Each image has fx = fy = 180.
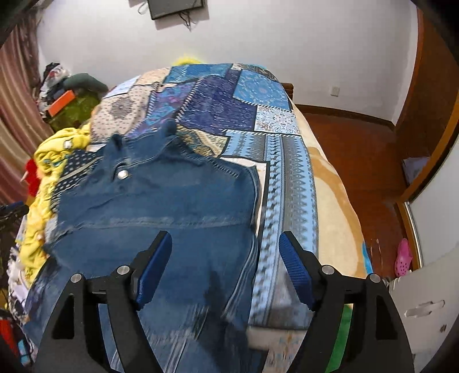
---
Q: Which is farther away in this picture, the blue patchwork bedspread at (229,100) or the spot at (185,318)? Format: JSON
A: {"answer": "blue patchwork bedspread at (229,100)"}
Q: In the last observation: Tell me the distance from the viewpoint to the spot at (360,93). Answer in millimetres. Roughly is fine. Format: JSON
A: {"answer_mm": 1076}
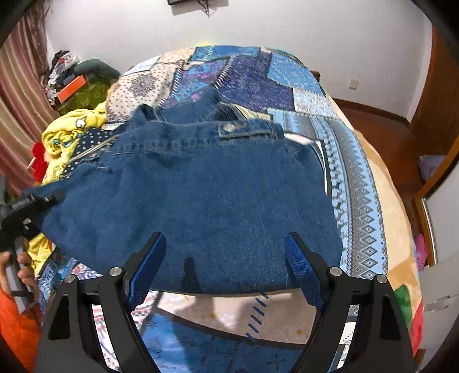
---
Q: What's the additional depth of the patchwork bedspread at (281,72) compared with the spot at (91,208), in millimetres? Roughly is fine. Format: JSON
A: {"answer_mm": 269}
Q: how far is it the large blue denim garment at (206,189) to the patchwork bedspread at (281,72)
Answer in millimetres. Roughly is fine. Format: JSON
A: {"answer_mm": 507}
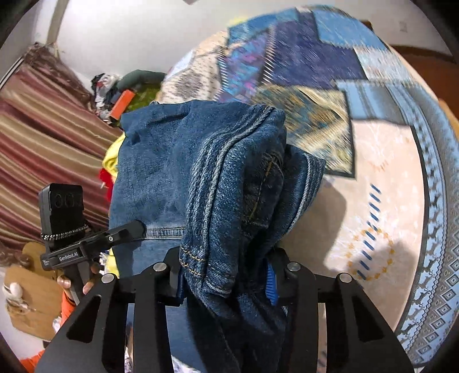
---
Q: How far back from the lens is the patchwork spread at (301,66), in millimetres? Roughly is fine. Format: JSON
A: {"answer_mm": 255}
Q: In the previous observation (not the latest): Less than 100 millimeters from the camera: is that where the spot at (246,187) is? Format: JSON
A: {"answer": false}
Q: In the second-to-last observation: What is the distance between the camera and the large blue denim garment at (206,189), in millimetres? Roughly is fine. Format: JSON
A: {"answer_mm": 207}
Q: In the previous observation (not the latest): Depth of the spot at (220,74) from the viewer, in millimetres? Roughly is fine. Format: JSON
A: {"answer_mm": 402}
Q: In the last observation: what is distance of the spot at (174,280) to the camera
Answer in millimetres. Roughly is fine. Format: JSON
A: {"answer_mm": 70}
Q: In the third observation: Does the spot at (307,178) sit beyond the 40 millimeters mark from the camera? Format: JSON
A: {"answer": true}
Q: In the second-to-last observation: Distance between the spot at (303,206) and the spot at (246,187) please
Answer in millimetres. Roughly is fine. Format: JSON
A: {"answer_mm": 68}
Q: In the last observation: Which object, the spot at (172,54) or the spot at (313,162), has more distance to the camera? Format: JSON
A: {"answer": "spot at (172,54)"}
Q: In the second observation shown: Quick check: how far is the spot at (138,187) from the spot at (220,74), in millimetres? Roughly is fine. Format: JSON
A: {"answer_mm": 377}
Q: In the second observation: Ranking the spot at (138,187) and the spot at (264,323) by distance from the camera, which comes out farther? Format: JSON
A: {"answer": "spot at (138,187)"}
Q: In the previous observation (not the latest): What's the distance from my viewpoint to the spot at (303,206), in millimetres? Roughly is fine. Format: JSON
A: {"answer_mm": 173}
